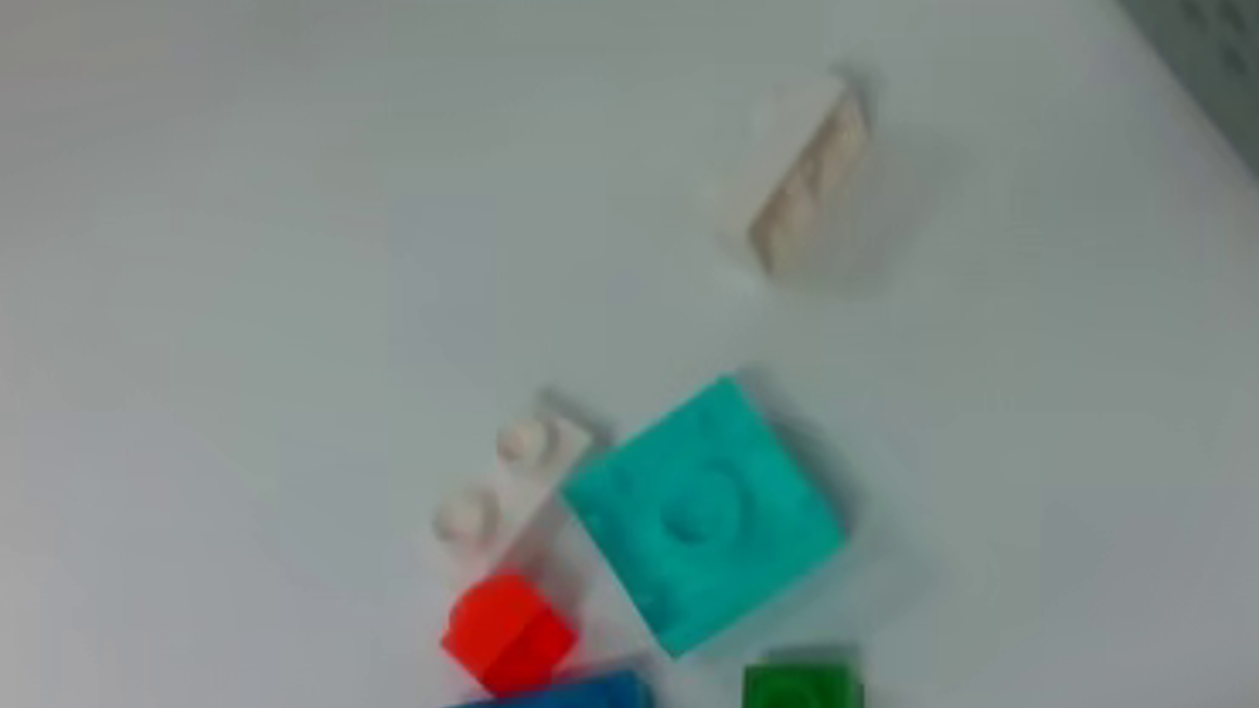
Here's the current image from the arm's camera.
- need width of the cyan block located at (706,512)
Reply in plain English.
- The cyan block located at (706,512): about 3.3cm.
